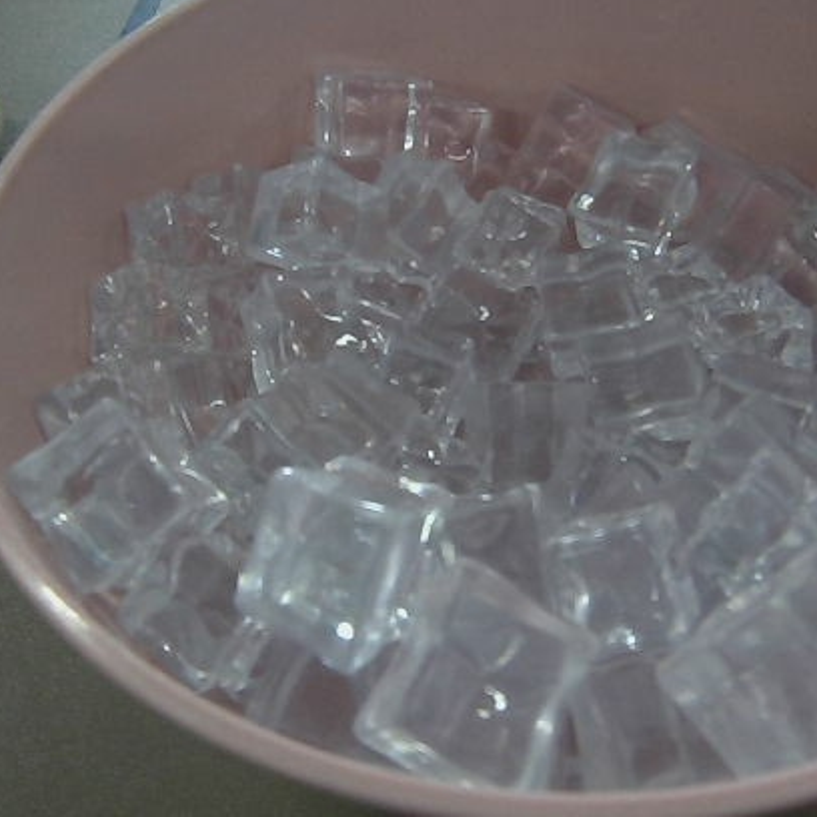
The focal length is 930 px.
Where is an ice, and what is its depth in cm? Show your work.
Position in the image: (463, 707)
Opposite edges: (400, 645), (557, 725)
Size in pixels = sqrt((557 - 400)^2 + (725 - 645)^2) = 176 px
Real size ≈ 2.5 cm
Depth = focal length * real size / size in pixels = 930 * 2.5 / 176 = 13.2 cm
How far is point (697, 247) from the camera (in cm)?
21.6
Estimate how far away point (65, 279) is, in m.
0.181
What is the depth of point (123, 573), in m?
0.137
